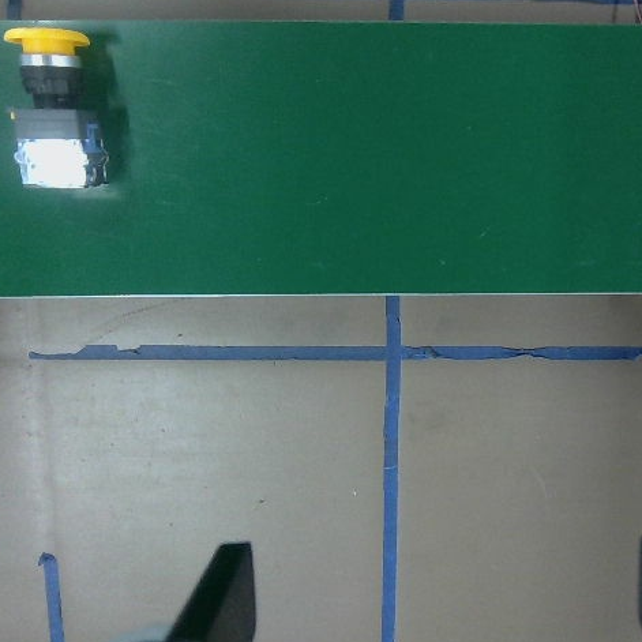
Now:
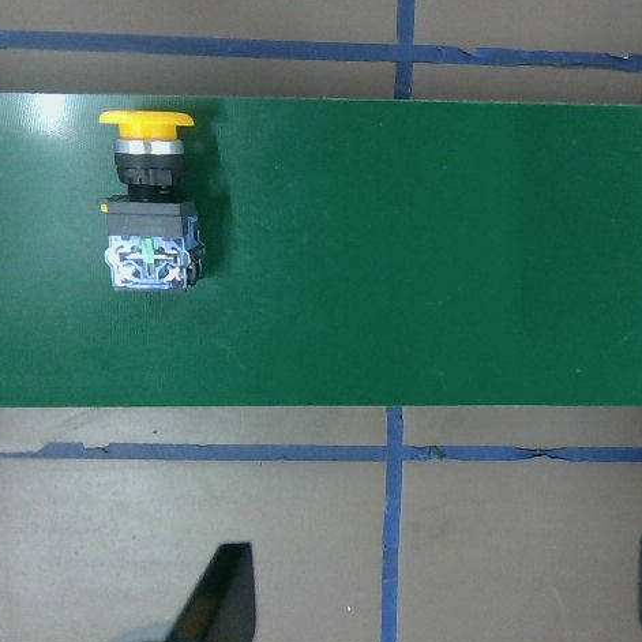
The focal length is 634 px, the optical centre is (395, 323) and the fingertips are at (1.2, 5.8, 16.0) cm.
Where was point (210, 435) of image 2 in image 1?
[229, 337]
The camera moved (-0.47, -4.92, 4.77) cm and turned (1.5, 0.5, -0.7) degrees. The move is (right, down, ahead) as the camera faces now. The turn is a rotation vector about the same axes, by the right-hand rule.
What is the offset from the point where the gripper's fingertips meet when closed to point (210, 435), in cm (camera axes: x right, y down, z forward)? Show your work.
Match in image 1: (229, 337)
Lens distortion: small
Corrected for the turn = (229, 337) rotated by (-1.5, -0.5, 0.7) degrees = (223, 352)
Parallax in y = 352 - 435 = -83 px
Pixels from centre = 352 - 323 = 29 px
Depth = (focal length · move down - pixels from centre · move ahead) / parallax = (634 · (-4.92) - 29 · 4.77) / (-83) = (-3119.28 - 138.33) / (-83) = -3257.61 / (-83) = 39.2 cm
Right of the camera = (x - centre x) · depth / focal length = (210 - 395) · 39.2 / 634 = -11.4 cm
Down from the camera = (y - centre y) · depth / focal length = (435 - 323) · 39.2 / 634 = 6.9 cm
From the fingertips = (right, down, depth) - fingertips = (-11.4, 6.9, 39.2) - (1.2, 5.8, 16.0) = (-12.6, 1.1, 23.2) cm
Is that point where the fingertips would close? no
